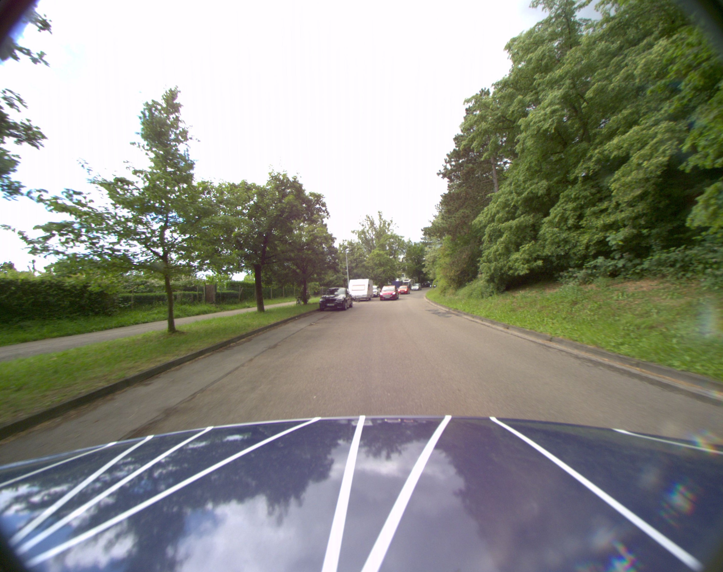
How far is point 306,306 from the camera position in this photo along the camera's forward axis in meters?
20.1

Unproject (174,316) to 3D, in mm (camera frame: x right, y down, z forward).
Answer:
(-12167, 1750, 16375)

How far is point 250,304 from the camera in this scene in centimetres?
2480

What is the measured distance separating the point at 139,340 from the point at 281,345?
5.63 meters

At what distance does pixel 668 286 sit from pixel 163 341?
14.9m

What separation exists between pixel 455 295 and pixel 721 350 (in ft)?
54.4

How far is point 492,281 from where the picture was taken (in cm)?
1288

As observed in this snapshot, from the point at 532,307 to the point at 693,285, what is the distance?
13.5ft

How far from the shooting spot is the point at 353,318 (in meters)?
13.8

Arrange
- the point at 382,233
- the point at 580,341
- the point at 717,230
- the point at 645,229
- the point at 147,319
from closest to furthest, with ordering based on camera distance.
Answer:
1. the point at 717,230
2. the point at 580,341
3. the point at 645,229
4. the point at 147,319
5. the point at 382,233

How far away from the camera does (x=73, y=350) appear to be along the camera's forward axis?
27.2ft

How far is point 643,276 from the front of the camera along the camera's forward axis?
7.40m

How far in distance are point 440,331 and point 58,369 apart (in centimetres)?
1067

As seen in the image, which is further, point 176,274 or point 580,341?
point 176,274

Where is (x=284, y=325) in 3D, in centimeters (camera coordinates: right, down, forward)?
(-363, 168, 1169)

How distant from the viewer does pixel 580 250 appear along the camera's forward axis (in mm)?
9271

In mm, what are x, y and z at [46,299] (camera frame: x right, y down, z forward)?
(-14063, 492, 11292)

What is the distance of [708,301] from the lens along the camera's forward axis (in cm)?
576

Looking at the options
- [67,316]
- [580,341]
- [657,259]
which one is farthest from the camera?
[67,316]

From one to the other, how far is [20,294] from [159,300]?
656 cm

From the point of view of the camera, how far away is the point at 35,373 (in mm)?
5045

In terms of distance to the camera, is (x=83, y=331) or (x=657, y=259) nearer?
(x=657, y=259)
